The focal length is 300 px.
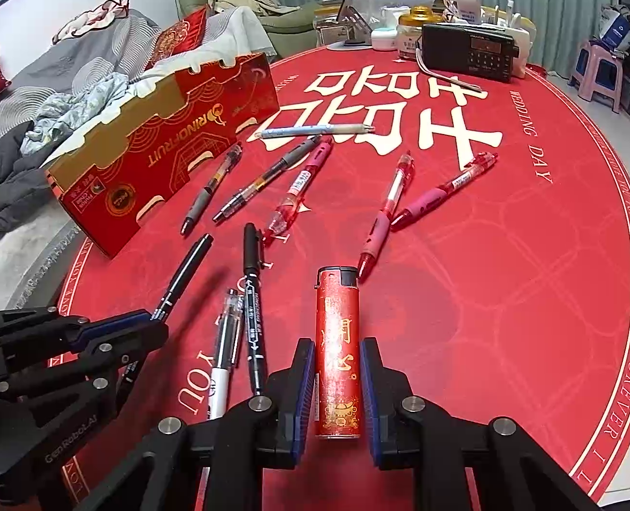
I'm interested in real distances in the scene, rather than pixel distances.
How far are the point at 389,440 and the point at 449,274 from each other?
0.434ft

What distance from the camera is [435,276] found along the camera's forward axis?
17.3cm

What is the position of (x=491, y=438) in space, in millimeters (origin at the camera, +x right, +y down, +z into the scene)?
(44, 47, 55)

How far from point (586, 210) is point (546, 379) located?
0.549ft

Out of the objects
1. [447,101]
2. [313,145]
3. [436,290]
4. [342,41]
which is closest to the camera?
[436,290]

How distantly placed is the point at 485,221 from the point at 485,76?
1.208 ft

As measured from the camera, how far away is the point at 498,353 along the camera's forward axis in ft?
0.439

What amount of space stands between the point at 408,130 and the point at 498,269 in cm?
18.8

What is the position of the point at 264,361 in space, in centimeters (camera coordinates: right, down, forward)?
(-2.9, 5.8, 15.6)

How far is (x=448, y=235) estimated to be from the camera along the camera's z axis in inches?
7.50

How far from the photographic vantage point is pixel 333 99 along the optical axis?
37.3 centimetres

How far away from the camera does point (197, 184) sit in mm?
297

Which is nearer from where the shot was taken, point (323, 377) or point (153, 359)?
point (323, 377)

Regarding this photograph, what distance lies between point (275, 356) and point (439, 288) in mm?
105

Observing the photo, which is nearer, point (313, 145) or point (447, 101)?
point (313, 145)

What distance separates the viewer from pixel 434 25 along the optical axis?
34.9 cm

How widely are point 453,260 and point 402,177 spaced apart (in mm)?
84

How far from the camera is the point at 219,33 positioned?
120.2 cm

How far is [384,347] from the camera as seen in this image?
0.501 ft

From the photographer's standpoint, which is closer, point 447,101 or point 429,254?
point 429,254

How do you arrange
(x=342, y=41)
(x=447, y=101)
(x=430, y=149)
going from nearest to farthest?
(x=430, y=149) < (x=447, y=101) < (x=342, y=41)

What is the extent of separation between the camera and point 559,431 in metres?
0.095

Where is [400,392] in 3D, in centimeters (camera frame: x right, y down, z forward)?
(2.6, 4.2, 8.1)
